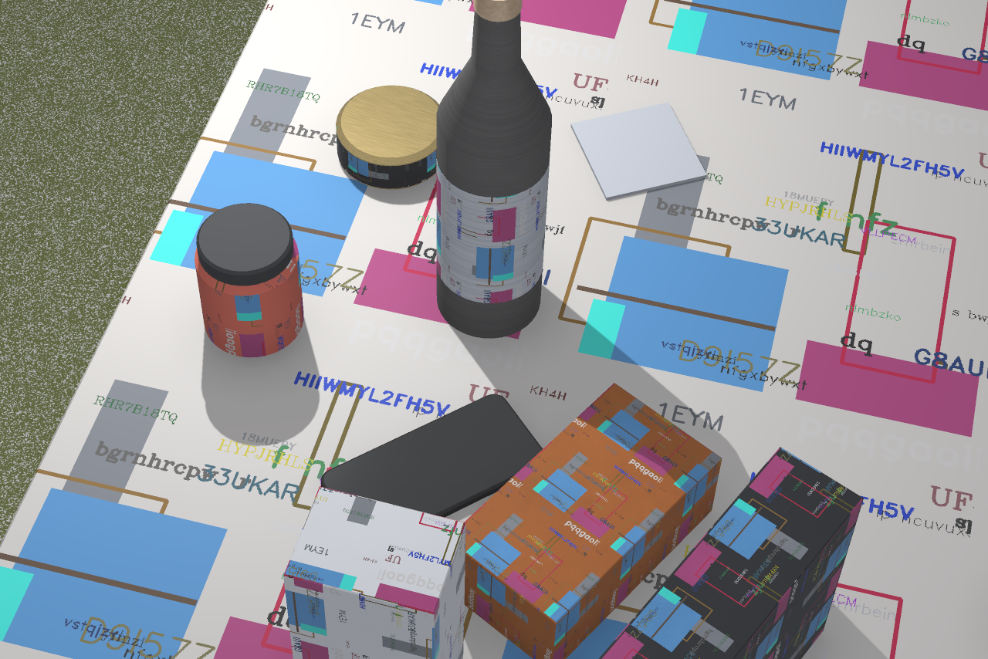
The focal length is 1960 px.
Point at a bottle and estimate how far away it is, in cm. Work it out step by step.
Position in the image: (492, 182)
Edge pixels: (436, 169), (548, 169)
Size in pixels = 548 - 436 = 112 px
Physical size ≈ 7.4 cm
Depth = focal length * physical size / size in pixels = 1960 * 7.4 / 112 = 129.5 cm
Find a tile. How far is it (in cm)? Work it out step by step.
Position in the image: (637, 150)
Edge pixels: (588, 162), (687, 139)
Size in pixels = sqrt((687 - 588)^2 + (162 - 139)^2) = 102 px
Physical size ≈ 8.1 cm
Depth = focal length * physical size / size in pixels = 1960 * 8.1 / 102 = 155.6 cm
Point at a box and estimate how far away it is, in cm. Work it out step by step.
Position in the image: (585, 524)
Edge pixels: (484, 620), (676, 426)
Size in pixels = sqrt((676 - 484)^2 + (620 - 426)^2) = 273 px
Physical size ≈ 17.8 cm
Depth = focal length * physical size / size in pixels = 1960 * 17.8 / 273 = 127.8 cm
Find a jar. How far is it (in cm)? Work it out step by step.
Position in the image: (249, 280)
Edge pixels: (239, 203), (260, 355)
Size in pixels = sqrt((260 - 239)^2 + (355 - 203)^2) = 153 px
Physical size ≈ 10.9 cm
Depth = focal length * physical size / size in pixels = 1960 * 10.9 / 153 = 139.6 cm
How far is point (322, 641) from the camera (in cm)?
114.1
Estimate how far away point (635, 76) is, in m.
1.577
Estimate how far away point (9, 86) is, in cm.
263.2
